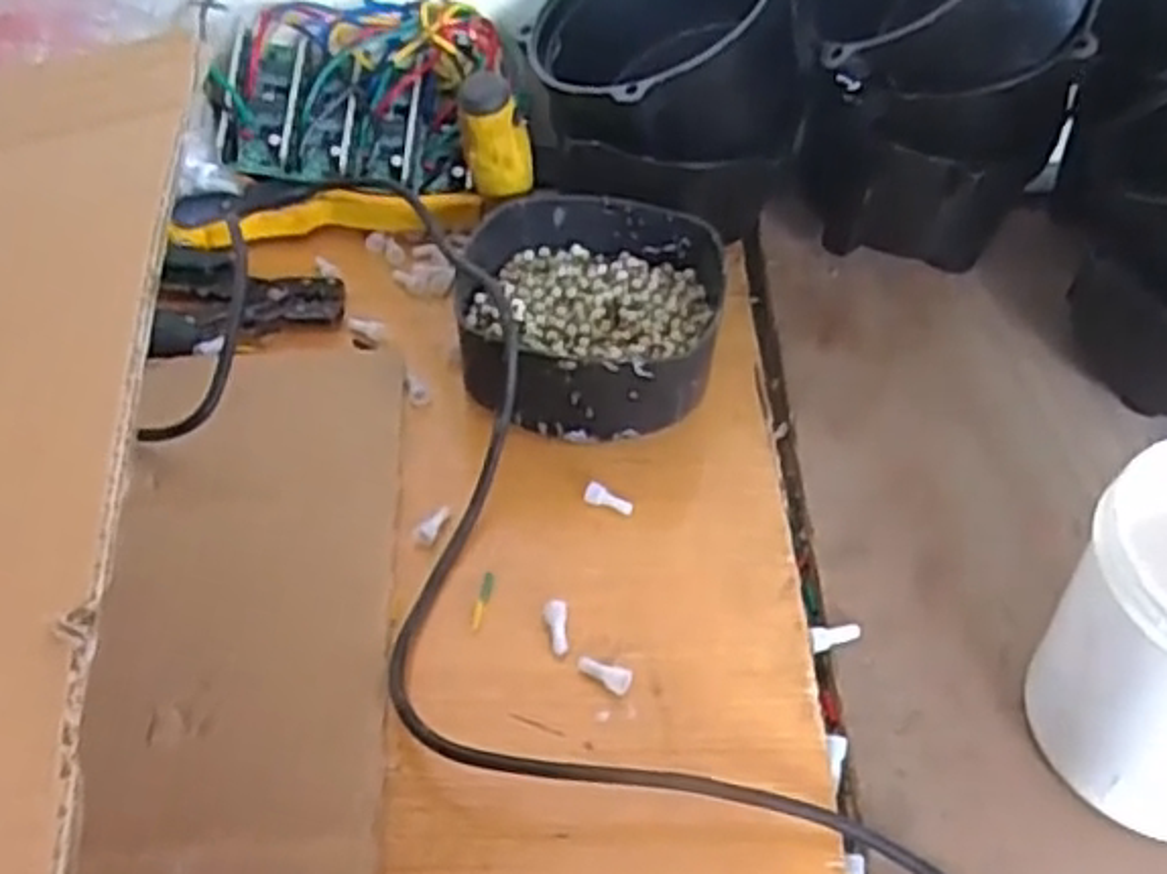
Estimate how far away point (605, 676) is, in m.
0.415
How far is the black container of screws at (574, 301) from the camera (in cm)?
52.6
